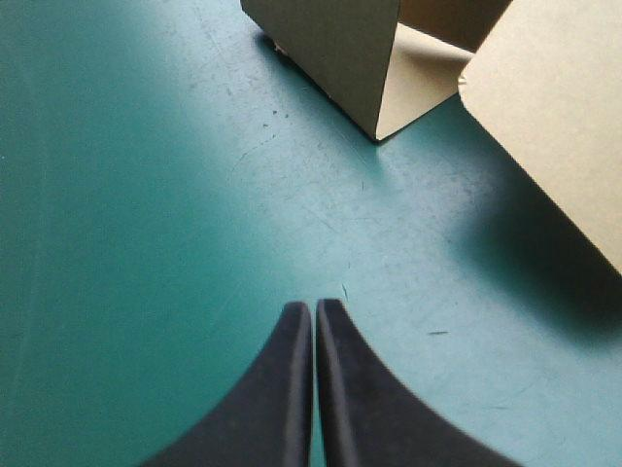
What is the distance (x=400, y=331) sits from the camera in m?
0.242

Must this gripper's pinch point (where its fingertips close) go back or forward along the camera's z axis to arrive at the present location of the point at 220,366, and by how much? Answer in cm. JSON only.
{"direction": "forward", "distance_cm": 12.9}

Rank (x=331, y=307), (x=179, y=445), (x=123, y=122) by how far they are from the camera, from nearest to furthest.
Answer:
1. (x=179, y=445)
2. (x=331, y=307)
3. (x=123, y=122)

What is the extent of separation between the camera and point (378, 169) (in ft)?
0.982

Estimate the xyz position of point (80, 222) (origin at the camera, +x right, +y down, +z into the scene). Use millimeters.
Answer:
(-150, 8, 321)

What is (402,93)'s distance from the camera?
331 millimetres

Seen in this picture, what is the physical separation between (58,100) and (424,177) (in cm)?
30.3

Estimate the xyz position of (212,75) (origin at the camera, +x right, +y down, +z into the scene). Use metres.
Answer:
(-0.075, -0.106, 0.380)

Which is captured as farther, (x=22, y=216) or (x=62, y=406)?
(x=22, y=216)

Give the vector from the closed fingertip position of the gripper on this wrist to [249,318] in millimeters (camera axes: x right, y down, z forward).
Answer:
(-33, 28, 141)

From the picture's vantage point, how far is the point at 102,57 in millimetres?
420

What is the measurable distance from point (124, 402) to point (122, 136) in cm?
19.4

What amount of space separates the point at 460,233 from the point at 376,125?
0.279 ft

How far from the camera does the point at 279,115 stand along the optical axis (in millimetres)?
342

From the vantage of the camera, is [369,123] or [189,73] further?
[189,73]

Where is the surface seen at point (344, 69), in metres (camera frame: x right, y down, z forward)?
(0.023, -0.086, 0.296)

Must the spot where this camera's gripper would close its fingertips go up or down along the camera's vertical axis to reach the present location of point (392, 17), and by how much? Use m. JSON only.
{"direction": "up", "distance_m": 0.123}

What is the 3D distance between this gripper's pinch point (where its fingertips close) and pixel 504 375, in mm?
143

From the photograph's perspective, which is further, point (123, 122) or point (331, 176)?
point (123, 122)

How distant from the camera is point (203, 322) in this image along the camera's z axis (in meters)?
0.265

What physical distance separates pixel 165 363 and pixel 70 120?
22.6 cm

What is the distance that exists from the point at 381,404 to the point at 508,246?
20.7 cm

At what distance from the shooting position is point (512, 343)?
229 mm

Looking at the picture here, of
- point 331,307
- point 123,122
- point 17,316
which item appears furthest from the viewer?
point 123,122

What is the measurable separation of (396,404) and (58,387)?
0.246 meters

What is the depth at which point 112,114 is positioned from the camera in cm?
37.6

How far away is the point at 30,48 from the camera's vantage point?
0.448 metres
